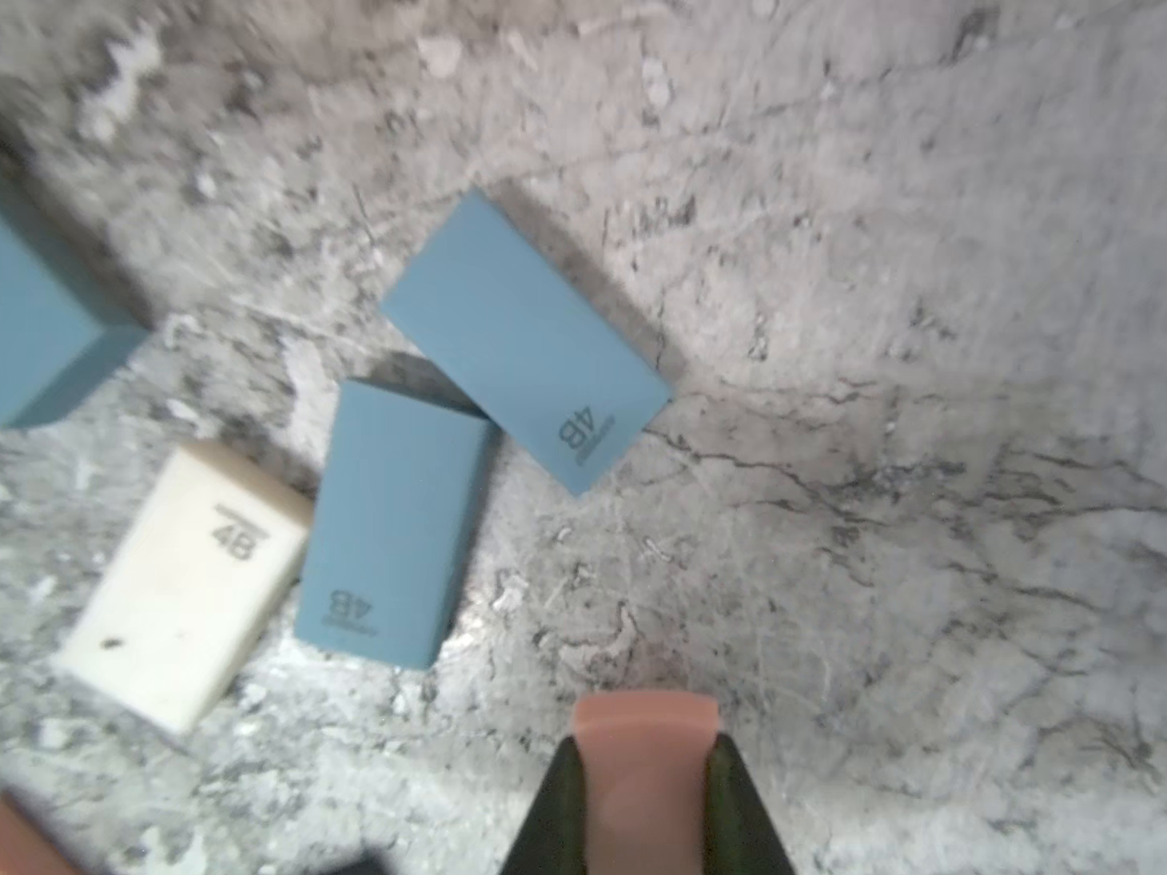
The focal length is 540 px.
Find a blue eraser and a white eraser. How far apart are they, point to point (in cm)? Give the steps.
Blue eraser: pixel (483, 304), depth ≈ 8.8 cm
White eraser: pixel (211, 554), depth ≈ 9.3 cm
Gap in the image plane ≈ 6.2 cm
Depth gap = 9.3 − 8.8 = 0.5 cm
Total distance = √(gap in the image plane² + depth gap²) = √(6.2² + 0.5²) = 6.2 cm
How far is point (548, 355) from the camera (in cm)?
9.0
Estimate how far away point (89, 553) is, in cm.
10.2
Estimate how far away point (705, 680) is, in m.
0.110
